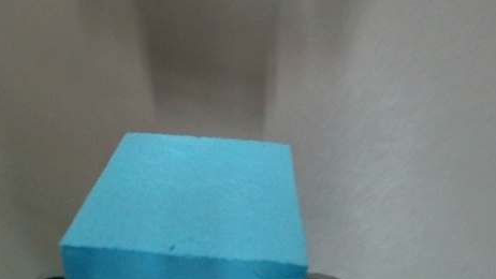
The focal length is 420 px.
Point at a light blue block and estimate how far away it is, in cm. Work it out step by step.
Position in the image: (185, 260)
Endpoints: (61, 246), (305, 246)
Apparent span = 305 − 61 = 244 px
True span ≈ 5.8 cm
Distance = focal length × true span ÷ apparent span = 420 × 5.8 ÷ 244 = 10.0 cm
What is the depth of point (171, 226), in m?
0.103
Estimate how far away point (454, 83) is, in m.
0.192
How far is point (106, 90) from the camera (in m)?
0.233
